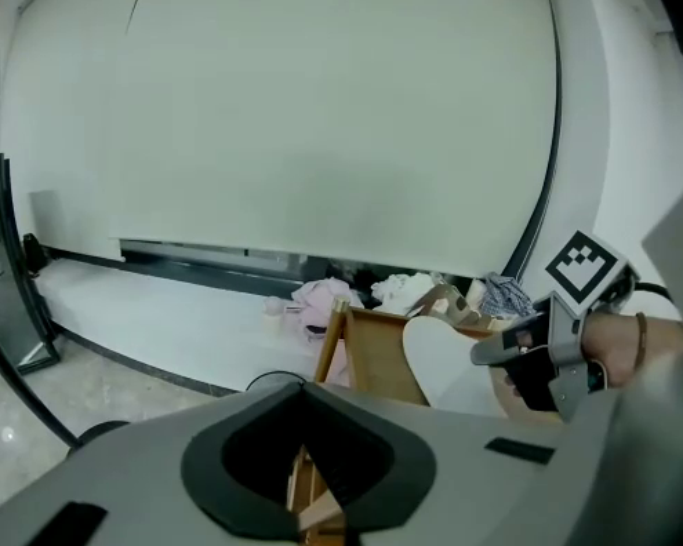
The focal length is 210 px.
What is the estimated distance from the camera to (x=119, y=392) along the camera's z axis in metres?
0.509

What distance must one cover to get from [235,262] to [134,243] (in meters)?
0.585

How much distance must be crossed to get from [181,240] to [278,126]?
496 millimetres

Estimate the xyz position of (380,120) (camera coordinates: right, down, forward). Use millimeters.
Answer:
(129, -448, 551)

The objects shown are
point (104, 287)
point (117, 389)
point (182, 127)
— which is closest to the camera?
point (182, 127)

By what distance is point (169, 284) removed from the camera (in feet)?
2.372

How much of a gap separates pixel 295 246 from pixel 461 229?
0.613m

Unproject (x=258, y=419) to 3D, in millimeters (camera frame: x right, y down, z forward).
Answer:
(-29, 57, 64)

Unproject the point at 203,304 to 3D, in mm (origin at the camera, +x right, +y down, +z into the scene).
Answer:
(-539, 121, 697)

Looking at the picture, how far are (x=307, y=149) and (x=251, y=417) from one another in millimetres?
648

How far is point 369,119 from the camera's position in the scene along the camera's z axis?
1.790 feet

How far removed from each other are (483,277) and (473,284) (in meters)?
0.055

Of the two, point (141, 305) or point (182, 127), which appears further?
point (141, 305)

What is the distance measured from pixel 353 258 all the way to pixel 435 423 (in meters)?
0.675

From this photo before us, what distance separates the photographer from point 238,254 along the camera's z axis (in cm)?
93.6

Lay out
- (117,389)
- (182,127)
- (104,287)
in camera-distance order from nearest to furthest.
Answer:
(182,127) → (117,389) → (104,287)

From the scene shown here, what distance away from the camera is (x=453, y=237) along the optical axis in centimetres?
76.4

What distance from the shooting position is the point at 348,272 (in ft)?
3.427

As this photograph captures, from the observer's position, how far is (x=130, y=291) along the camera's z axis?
622 mm

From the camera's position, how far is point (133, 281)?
0.666m

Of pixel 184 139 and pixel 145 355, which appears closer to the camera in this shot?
pixel 184 139

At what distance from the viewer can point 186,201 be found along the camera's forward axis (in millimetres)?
542
